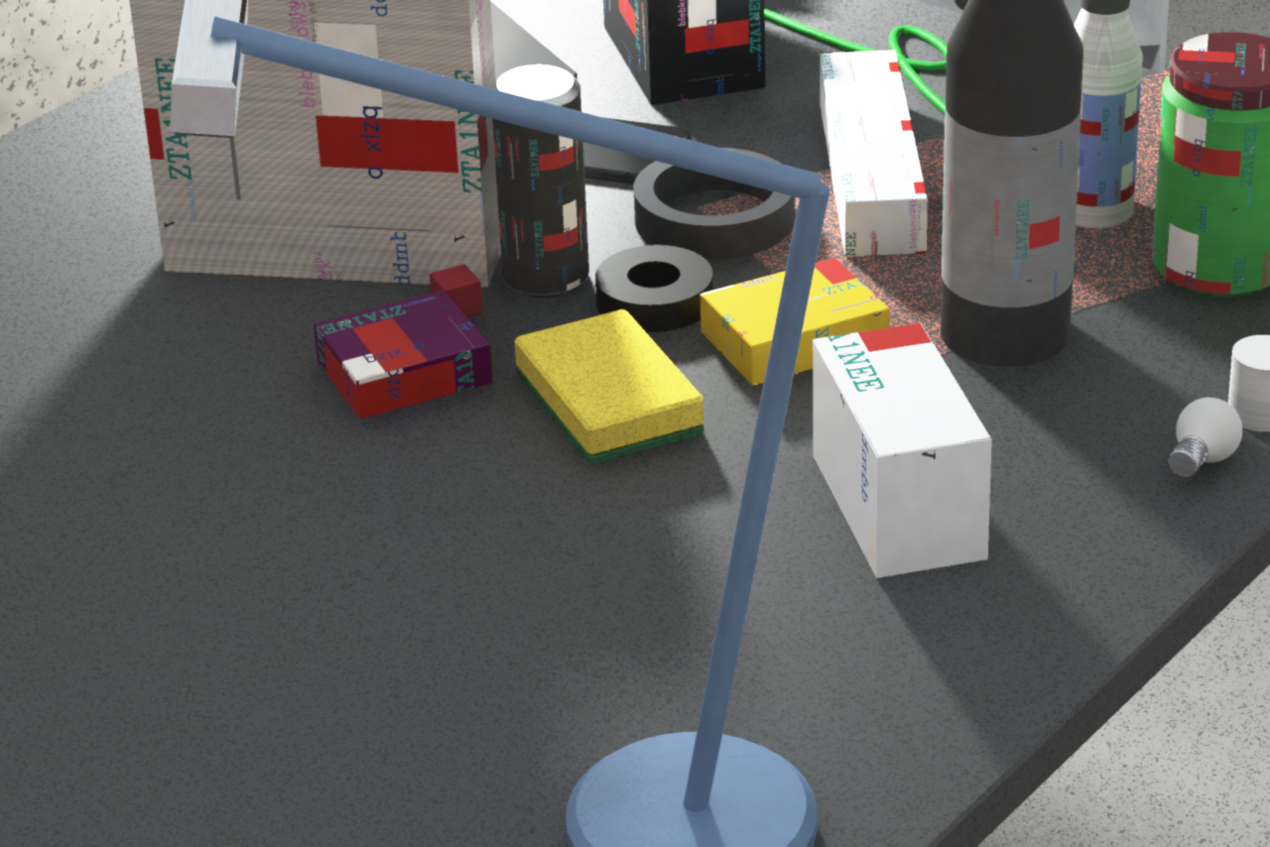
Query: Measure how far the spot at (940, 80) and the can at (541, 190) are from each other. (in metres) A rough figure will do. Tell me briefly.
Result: I get 0.4 metres.
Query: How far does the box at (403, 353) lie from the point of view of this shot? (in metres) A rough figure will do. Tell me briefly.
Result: Approximately 1.8 metres.
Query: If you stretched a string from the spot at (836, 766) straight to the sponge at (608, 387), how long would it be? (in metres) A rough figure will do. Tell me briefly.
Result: Roughly 0.3 metres.
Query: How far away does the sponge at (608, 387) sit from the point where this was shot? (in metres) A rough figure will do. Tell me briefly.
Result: 1.8 metres.
